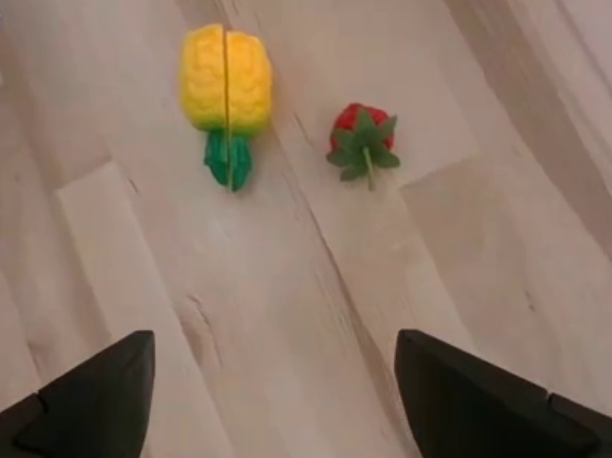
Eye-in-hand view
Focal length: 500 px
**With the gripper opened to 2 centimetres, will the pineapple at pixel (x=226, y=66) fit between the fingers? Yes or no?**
no

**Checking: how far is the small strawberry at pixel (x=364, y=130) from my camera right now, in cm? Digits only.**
23.9

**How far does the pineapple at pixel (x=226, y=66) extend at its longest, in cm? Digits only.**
7.5

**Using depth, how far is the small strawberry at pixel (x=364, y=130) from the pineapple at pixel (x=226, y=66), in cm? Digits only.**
7.4

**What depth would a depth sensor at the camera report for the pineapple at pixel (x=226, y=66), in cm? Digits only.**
23.9

